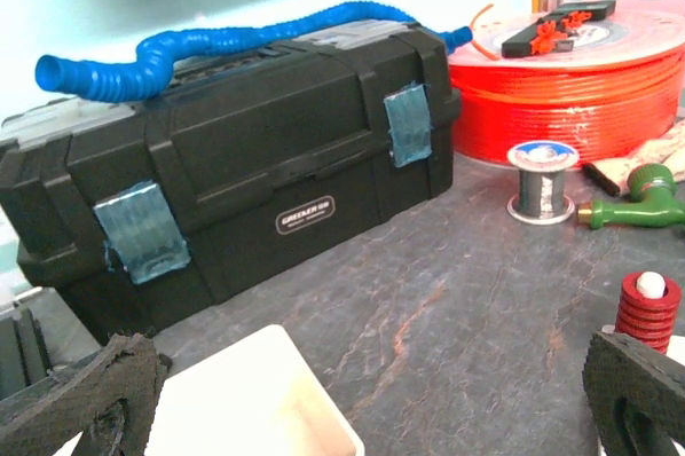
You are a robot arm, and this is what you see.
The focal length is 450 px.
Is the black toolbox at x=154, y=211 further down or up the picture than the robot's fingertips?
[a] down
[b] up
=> [b]
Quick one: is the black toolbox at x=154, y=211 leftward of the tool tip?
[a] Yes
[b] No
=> [a]
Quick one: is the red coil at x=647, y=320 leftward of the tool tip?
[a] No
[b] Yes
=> [a]
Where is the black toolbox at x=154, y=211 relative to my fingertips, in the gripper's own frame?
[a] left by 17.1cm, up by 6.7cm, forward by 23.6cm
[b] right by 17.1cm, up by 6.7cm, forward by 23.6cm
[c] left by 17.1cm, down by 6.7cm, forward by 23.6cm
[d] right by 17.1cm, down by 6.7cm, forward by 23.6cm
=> [c]
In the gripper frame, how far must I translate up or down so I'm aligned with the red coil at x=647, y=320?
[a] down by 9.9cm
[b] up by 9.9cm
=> [a]
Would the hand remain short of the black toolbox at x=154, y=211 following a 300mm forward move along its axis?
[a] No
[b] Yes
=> [a]
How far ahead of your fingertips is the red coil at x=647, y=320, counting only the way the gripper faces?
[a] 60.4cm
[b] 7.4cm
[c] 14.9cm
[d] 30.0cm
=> [c]
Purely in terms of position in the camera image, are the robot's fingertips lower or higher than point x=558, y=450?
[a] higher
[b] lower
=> [a]
